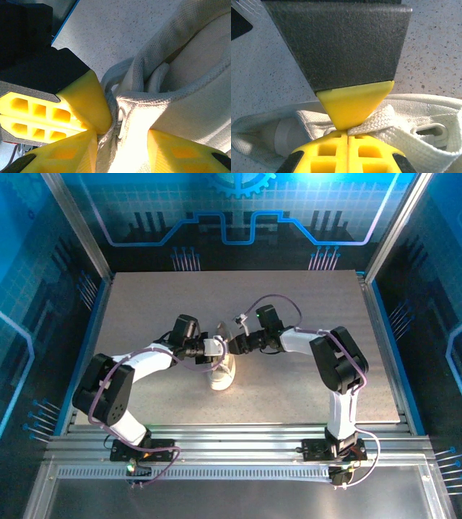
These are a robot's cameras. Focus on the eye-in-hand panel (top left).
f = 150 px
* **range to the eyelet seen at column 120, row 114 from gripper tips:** 14 mm
